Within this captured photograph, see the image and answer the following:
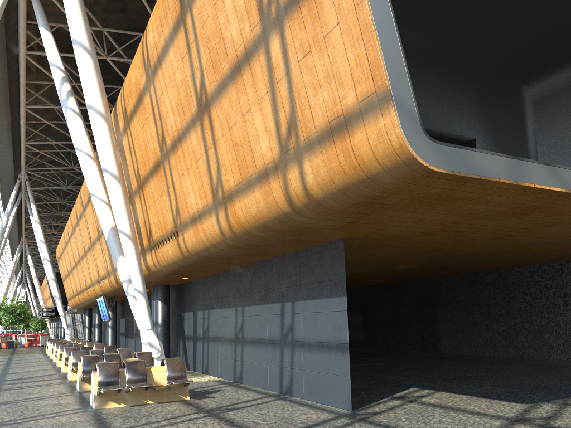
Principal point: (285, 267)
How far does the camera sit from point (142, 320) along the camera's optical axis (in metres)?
14.6

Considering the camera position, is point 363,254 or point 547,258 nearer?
point 363,254

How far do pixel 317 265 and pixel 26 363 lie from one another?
18.9m

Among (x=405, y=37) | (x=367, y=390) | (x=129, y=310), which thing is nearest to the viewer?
(x=367, y=390)

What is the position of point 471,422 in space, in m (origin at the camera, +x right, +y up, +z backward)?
(2.76, -2.31, -7.30)

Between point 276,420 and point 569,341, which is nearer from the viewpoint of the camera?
point 276,420

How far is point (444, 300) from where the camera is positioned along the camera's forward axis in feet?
67.7

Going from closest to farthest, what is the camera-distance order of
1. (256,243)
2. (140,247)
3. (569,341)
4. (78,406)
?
(256,243) → (78,406) → (140,247) → (569,341)

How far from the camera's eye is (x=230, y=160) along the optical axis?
8.13 metres

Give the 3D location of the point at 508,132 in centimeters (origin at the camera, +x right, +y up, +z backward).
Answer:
(669, 405, -1476)

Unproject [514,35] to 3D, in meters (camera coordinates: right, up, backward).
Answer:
(5.84, 5.91, -12.55)

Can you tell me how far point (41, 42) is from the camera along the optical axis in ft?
84.5

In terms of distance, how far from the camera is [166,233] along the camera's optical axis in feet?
39.9

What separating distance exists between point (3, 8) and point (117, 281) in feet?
33.6

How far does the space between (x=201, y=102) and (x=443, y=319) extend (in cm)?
1539

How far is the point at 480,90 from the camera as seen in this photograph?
1438 centimetres

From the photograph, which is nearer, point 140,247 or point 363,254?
point 363,254

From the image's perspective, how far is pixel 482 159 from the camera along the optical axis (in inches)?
208

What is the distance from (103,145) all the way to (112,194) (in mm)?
1335

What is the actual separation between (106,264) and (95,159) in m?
5.55

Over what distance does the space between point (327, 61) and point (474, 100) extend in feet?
34.1

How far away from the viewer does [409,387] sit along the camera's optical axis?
11085 mm

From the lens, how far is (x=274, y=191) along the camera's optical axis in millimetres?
7126
